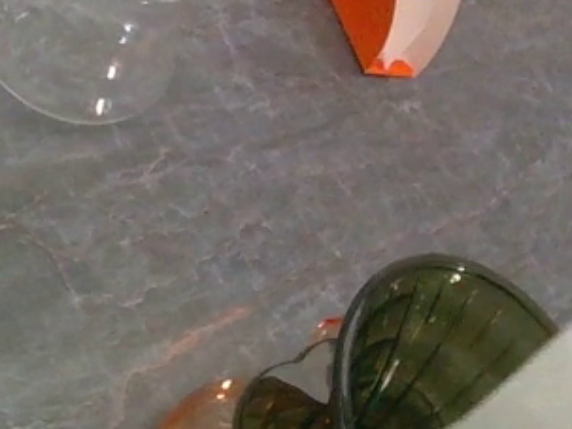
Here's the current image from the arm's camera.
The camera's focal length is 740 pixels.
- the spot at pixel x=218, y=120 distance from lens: 44.3 cm
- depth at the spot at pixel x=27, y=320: 33.7 cm
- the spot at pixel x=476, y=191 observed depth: 53.8 cm
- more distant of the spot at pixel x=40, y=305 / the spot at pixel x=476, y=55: the spot at pixel x=476, y=55
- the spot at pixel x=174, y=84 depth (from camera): 43.9 cm
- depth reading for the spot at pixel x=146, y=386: 35.2 cm
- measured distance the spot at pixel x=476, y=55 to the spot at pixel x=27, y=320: 43.8 cm
